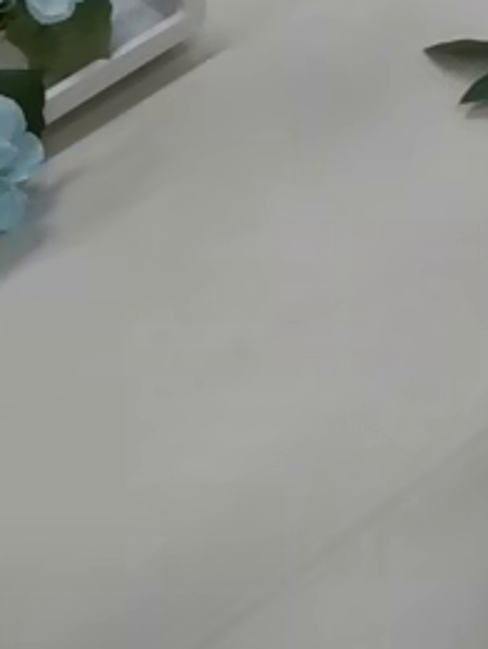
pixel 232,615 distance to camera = 51.8 cm.
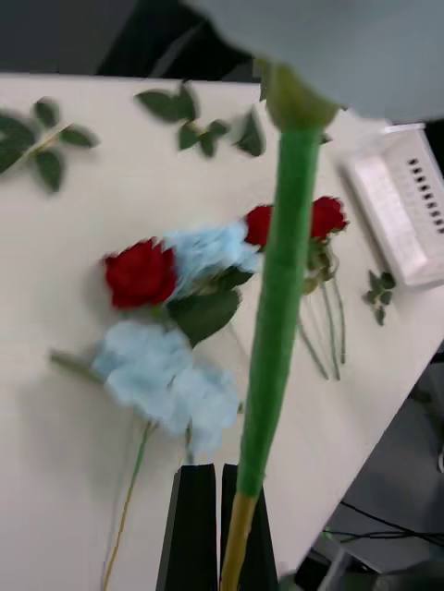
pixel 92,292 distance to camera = 41.6 cm.
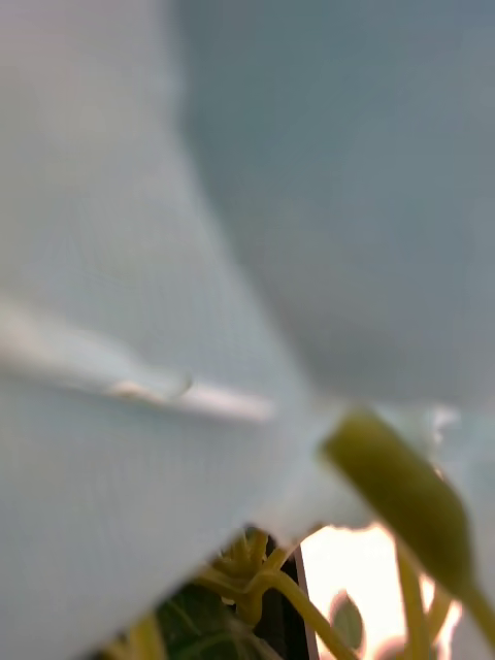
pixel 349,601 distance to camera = 34.2 cm.
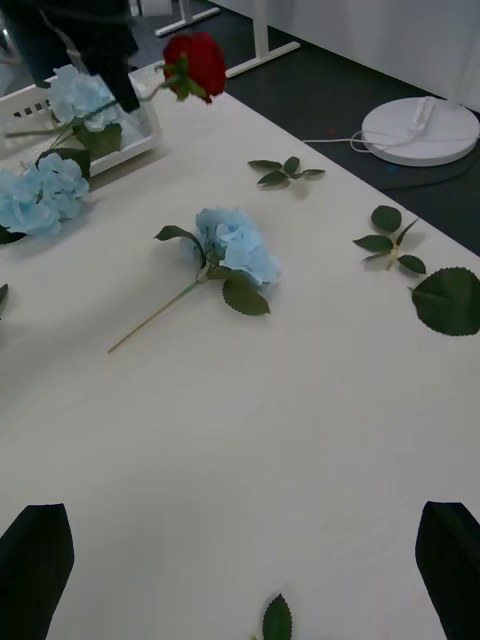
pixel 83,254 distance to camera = 68.4 cm.
